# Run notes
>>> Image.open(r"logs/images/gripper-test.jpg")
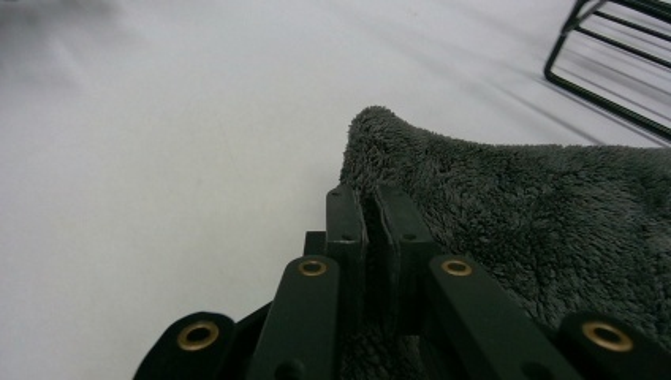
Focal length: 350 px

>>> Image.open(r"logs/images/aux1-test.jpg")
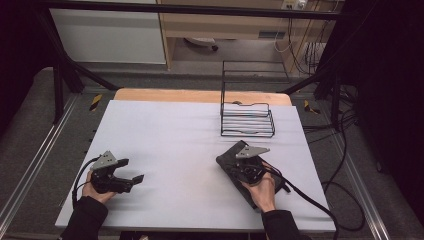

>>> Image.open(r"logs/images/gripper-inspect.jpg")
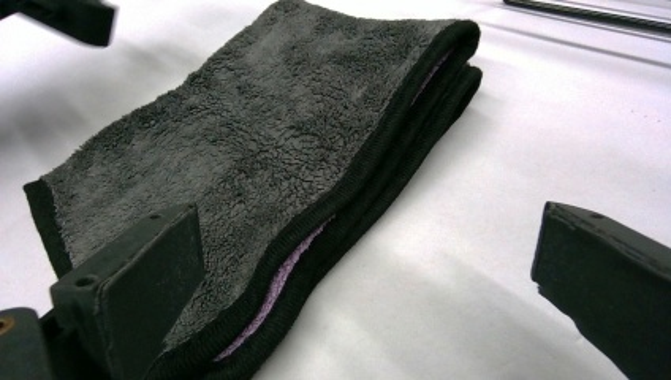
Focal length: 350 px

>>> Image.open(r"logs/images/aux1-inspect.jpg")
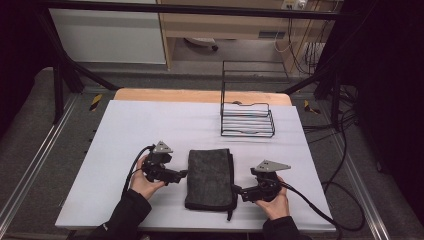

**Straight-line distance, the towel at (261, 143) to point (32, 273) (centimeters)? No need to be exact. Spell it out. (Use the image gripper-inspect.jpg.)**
thirteen centimetres

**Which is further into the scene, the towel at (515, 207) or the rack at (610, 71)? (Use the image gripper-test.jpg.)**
the rack

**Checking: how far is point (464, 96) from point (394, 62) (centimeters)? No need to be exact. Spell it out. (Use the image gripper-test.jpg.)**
five centimetres

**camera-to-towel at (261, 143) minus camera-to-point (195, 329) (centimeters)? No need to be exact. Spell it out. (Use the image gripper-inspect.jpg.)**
four centimetres

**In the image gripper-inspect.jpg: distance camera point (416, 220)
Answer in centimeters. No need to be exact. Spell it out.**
fourteen centimetres

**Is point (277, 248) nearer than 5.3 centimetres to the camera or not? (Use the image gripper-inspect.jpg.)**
no

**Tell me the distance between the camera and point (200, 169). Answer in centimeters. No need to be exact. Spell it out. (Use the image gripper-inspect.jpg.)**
sixteen centimetres

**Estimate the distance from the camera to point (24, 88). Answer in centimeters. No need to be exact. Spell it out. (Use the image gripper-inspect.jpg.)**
twenty-nine centimetres

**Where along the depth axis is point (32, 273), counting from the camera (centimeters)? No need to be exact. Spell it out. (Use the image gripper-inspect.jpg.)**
seventeen centimetres

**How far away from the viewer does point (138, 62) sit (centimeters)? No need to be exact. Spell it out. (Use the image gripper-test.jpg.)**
twenty-four centimetres

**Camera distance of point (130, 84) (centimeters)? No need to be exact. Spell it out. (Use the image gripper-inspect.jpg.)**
twenty-six centimetres

